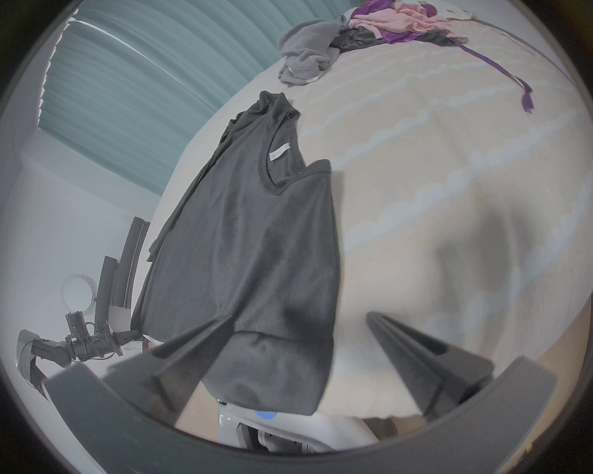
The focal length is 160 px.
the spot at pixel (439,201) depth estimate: 3.3 inches
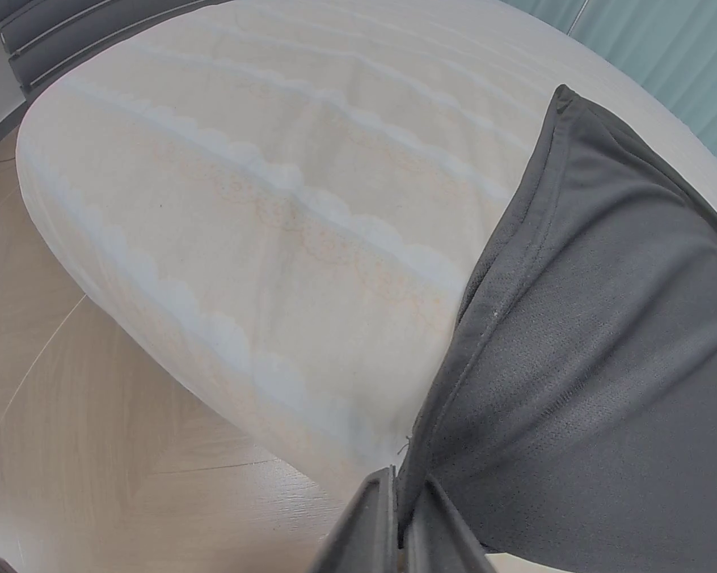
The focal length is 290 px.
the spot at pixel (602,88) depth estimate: 15.3 inches
